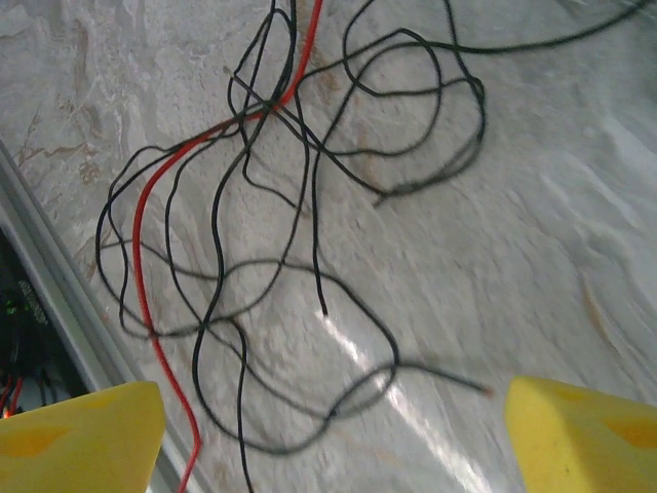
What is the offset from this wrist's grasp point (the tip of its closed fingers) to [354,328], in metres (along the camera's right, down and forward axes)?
(0.009, -0.002, 0.073)

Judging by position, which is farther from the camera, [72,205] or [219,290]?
[72,205]

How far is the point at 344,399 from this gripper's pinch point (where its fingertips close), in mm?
79

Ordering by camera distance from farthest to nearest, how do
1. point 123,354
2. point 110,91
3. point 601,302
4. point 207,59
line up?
point 110,91 → point 123,354 → point 207,59 → point 601,302

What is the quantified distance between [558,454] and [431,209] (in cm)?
9.6

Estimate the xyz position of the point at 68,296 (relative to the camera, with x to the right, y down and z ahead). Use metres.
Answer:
(-0.181, 0.034, 0.275)

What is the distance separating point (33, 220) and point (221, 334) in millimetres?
209

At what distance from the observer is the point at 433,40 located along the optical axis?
157 millimetres

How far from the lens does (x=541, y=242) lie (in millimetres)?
135

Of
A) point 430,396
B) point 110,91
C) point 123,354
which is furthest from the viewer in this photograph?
point 110,91

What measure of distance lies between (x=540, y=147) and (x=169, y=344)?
0.659 ft

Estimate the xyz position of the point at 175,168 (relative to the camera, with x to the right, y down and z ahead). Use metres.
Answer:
(-0.087, -0.044, 0.226)

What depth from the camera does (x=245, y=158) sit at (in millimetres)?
199

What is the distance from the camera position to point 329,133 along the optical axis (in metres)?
0.177

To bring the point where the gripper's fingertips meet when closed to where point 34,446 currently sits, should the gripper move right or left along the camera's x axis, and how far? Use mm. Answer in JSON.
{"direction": "left", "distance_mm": 55}

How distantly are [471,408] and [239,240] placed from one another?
0.127m

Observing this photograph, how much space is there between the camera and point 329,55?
180 millimetres

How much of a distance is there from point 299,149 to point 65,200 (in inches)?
7.74

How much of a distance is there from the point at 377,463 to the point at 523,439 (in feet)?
0.283

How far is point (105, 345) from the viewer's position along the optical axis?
0.249 m

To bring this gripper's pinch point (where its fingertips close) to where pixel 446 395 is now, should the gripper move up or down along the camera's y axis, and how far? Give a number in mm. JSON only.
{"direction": "down", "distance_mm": 19}

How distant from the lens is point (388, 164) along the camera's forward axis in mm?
163

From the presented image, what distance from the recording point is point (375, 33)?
0.556 ft

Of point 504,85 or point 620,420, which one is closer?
point 620,420

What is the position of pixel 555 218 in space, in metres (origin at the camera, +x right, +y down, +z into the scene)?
(0.076, -0.010, 0.133)

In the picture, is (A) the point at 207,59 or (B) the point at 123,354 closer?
(A) the point at 207,59

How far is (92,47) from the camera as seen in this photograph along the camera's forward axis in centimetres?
27.3
